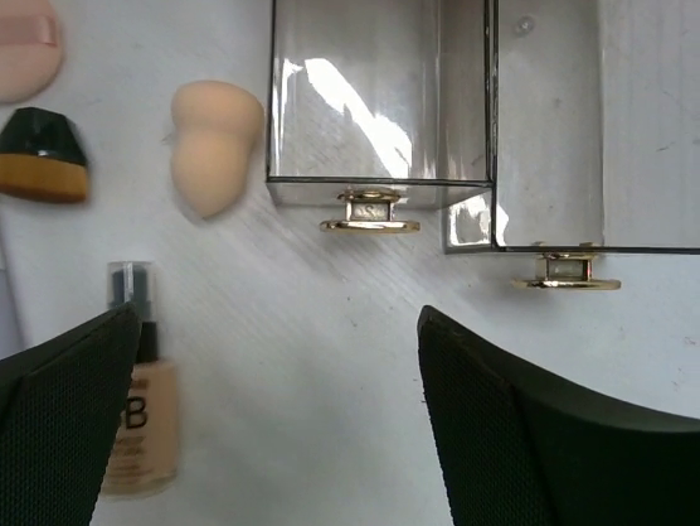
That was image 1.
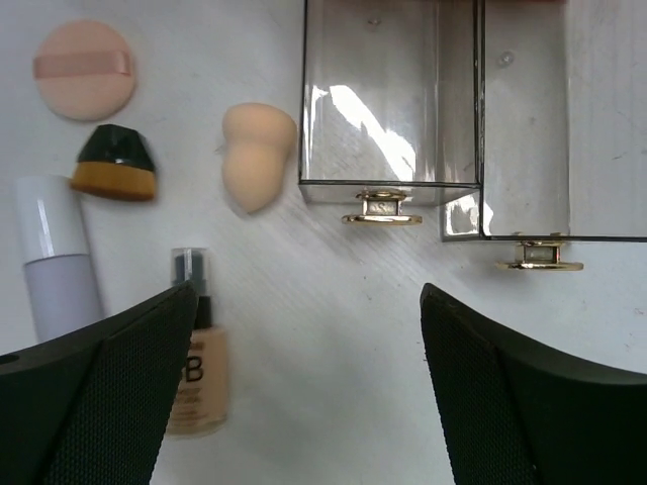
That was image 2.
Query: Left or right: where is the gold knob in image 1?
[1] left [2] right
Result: [2]
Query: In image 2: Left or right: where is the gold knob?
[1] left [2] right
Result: [2]
